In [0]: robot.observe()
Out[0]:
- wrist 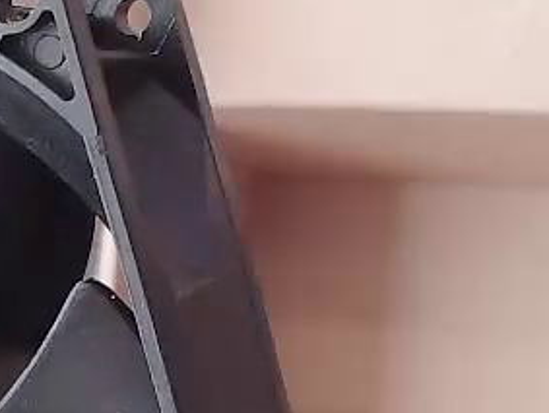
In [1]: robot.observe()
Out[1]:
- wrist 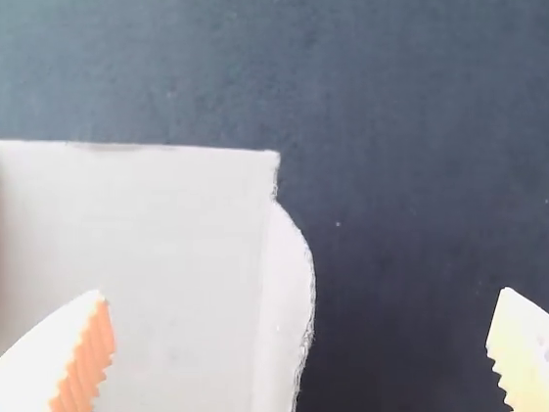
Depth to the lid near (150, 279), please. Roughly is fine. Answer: ~8 in
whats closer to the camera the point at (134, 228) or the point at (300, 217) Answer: the point at (134, 228)
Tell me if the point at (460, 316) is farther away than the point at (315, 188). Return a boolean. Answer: false
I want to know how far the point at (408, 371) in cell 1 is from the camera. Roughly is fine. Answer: ~11 in
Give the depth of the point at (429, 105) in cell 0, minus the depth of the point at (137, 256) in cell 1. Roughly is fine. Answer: 2 in
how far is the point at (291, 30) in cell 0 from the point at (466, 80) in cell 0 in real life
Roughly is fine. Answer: ~2 in
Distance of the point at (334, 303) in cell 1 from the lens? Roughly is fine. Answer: ~12 in
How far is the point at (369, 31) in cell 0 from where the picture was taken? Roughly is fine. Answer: ~11 in
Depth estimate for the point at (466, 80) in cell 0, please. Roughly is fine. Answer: ~11 in
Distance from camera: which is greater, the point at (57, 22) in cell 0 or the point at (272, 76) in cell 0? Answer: the point at (272, 76) in cell 0
